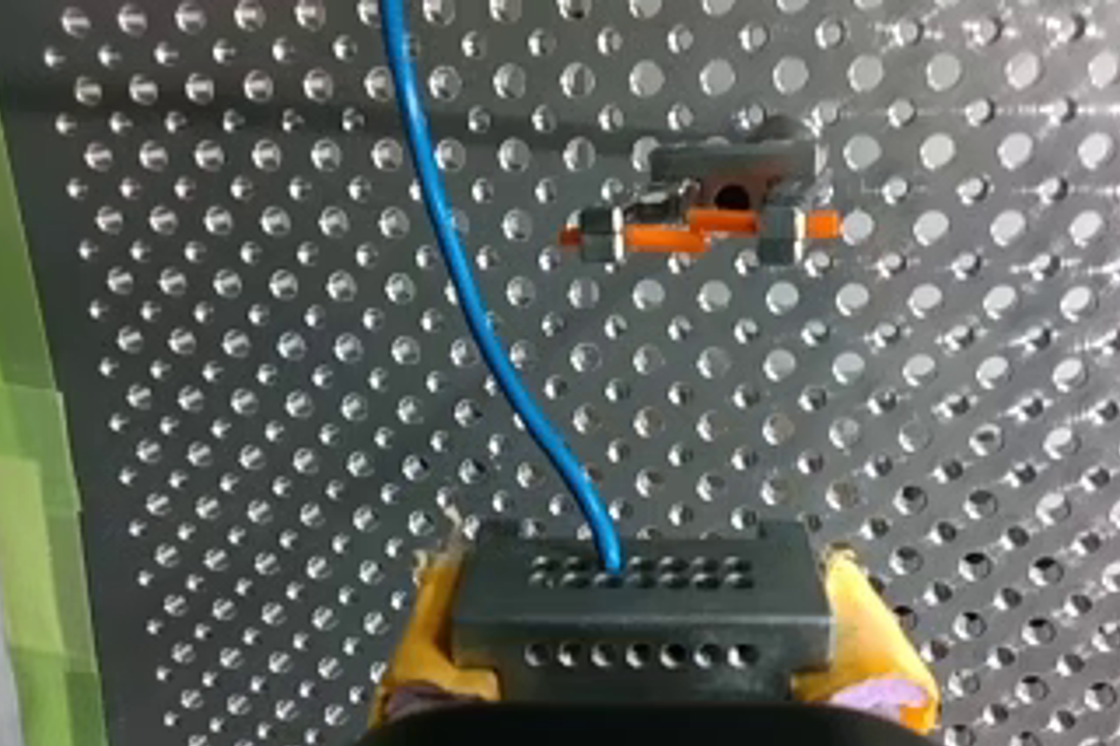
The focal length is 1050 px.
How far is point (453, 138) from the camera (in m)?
0.313
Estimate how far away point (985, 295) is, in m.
0.295
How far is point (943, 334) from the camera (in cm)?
30.1
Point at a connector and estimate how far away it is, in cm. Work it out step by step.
Location: (642, 593)
Edges: (449, 610), (827, 614)
Size in pixels = sqrt((827 - 449)**2 + (614 - 610)**2) = 378 px
Physical size ~ 4.4 cm
Depth = focal length * physical size / size in pixels = 1050 * 4.4 / 378 = 12.2 cm
